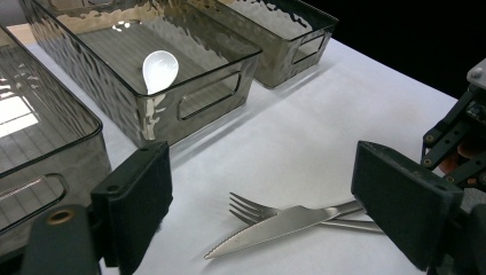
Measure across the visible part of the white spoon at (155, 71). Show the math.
Actual size ≈ 4.3 cm
Edges: (143, 75), (177, 66)
Size in pixels = √((177 - 143)² + (75 - 66)²) = 35 px
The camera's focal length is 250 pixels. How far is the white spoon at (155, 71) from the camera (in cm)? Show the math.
Distance from the camera = focal length × actual size / size in pixels = 250 × 4.3 / 35 = 30.7 cm
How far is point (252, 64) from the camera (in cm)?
27.5
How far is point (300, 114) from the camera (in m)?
0.34
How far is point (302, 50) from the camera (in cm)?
35.5
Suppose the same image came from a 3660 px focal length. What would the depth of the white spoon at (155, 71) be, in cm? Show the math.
Distance from the camera = focal length × actual size / size in pixels = 3660 × 4.3 / 35 = 449.7 cm
